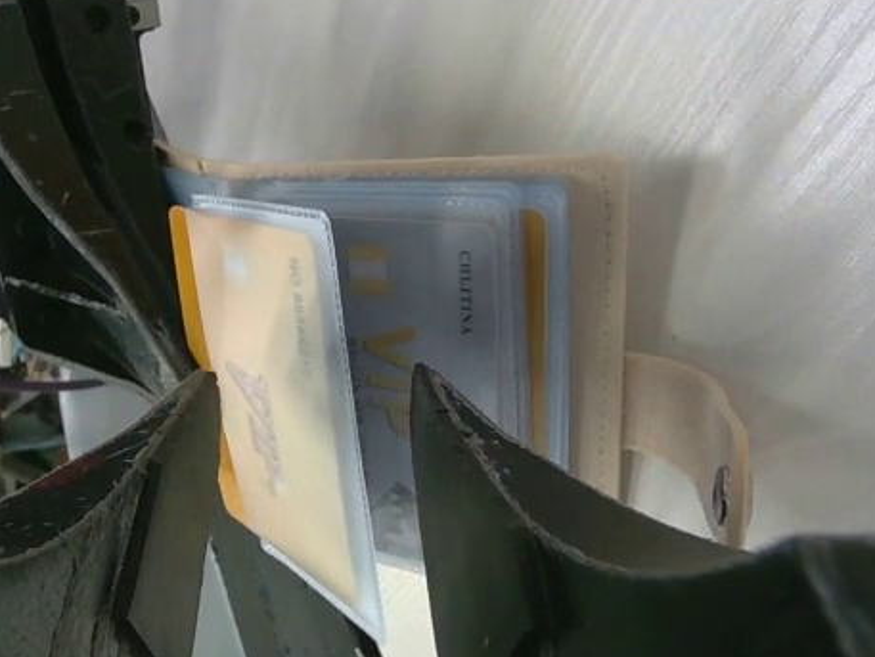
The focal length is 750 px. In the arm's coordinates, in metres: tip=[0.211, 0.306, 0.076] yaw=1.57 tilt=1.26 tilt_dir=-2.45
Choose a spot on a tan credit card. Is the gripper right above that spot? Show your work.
Tan credit card: at (255, 332)
Going straight down, the gripper lands at: (316, 387)
Offset right in the picture ≈ -0.017 m
Offset up in the picture ≈ 0.009 m
Picture right, in the arm's axes = (cos(yaw), sin(yaw)) = (cos(1.57), sin(1.57)) = (0.001, 1.000)
Picture up, in the arm's axes = (-sin(yaw), cos(yaw)) = (-1.000, 0.001)
Move = offset right * picture right + offset up * picture up = -0.017 * (0.001, 1.000) + 0.009 * (-1.000, 0.001) = (-0.009, -0.017) m
Goal = tip + move = (0.211, 0.306) + (-0.009, -0.017) = (0.202, 0.289) m
Length of the move = sqrt((-0.009)^2 + (-0.017)^2) = 0.019 m
Lined up (within 0.02 m)? 0.019 < 0.02, so yes
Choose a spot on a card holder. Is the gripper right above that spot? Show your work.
Card holder: at (651, 405)
Going straight down, the gripper lands at: (316, 387)
Offset right in the picture ≈ 0.029 m
Offset up in the picture ≈ -0.004 m
Picture right, in the arm's axes = (cos(yaw), sin(yaw)) = (cos(1.57), sin(1.57)) = (0.001, 1.000)
Picture up, in the arm's axes = (-sin(yaw), cos(yaw)) = (-1.000, 0.001)
Move = offset right * picture right + offset up * picture up = 0.029 * (0.001, 1.000) + (-0.004) * (-1.000, 0.001) = (0.004, 0.029) m
Goal = tip + move = (0.211, 0.306) + (0.004, 0.029) = (0.215, 0.335) m
Length of the move = sqrt(0.004^2 + 0.029^2) = 0.029 m
Lined up (within 0.02 m)? 0.029 >= 0.02, so no
